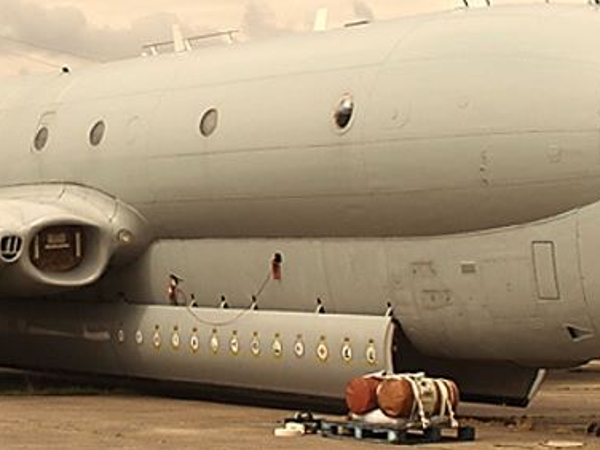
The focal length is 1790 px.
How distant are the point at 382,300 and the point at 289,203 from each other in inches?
57.4

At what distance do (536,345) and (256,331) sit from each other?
3038 mm

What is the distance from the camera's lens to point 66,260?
63.8 feet

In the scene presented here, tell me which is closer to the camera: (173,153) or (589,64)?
(589,64)

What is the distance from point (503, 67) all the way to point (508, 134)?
681 millimetres

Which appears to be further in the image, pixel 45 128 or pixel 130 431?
pixel 45 128

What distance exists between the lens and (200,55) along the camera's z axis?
19.6 m

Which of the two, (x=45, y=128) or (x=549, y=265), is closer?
(x=549, y=265)

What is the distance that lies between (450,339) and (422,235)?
0.94 m

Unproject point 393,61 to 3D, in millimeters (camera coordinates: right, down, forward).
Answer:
(843, -1491, 16472)

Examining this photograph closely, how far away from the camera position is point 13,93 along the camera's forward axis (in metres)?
22.3

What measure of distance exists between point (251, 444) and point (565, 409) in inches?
221

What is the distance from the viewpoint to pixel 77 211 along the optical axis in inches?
767

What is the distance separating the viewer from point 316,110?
55.4ft

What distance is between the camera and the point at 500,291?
50.3ft

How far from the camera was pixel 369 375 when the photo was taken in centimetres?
1548

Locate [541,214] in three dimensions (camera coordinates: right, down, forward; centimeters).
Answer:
(197, -9, 1506)

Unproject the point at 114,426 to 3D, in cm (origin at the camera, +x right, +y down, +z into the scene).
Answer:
(-160, 174, 1543)

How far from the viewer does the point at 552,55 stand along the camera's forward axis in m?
15.3

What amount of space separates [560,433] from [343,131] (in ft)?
10.8

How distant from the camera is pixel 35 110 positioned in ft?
70.1
